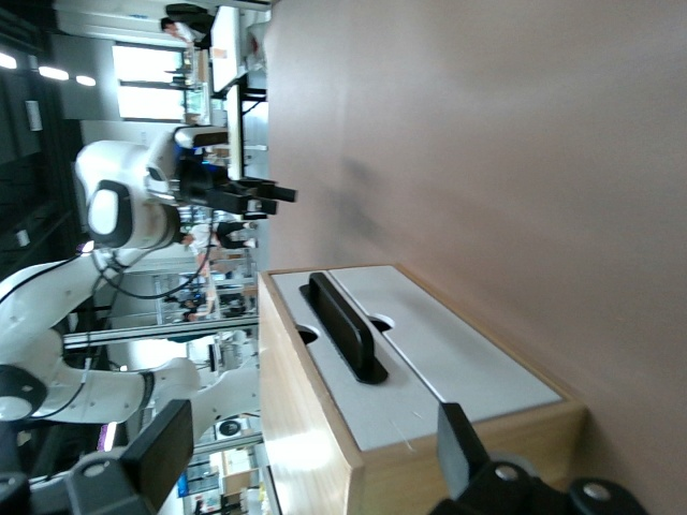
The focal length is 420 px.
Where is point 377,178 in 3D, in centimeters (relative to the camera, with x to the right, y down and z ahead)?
(4.9, -12.9, 66.5)

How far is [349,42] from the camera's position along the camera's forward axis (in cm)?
72.6

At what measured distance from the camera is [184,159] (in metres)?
0.62

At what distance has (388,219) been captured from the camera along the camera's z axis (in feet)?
2.10

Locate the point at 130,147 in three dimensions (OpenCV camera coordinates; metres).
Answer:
(-0.335, -0.174, 0.641)

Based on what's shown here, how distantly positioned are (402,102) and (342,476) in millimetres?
475

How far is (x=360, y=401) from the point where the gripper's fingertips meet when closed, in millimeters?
163

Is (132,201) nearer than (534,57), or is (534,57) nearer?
(534,57)

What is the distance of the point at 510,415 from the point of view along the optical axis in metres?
0.31

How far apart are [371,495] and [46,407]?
82.8 centimetres

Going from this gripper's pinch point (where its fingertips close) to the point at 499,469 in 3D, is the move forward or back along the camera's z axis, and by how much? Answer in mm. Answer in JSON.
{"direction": "back", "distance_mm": 59}

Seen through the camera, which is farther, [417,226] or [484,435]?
[417,226]

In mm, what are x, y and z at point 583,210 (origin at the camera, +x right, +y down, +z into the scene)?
(184, -38, 320)

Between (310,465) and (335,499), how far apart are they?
6.5cm

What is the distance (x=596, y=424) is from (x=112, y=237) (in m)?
0.65

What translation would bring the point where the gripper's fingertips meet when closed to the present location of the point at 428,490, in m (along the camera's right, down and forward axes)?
(0.069, 0.104, 0.127)

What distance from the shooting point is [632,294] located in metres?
0.29

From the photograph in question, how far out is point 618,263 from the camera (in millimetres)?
296

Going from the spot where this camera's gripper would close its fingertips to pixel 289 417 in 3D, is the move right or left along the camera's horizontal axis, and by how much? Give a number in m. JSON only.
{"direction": "left", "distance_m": 0.047}

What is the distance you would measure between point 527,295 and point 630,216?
0.391 ft

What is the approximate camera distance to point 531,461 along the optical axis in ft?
1.07

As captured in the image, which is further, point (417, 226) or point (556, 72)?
point (417, 226)

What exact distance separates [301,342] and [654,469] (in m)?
0.28

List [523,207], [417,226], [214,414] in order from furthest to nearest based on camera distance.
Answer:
1. [214,414]
2. [417,226]
3. [523,207]

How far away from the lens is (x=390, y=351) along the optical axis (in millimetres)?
388

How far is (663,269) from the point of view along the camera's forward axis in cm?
26.8

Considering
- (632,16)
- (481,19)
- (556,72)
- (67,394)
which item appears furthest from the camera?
(67,394)
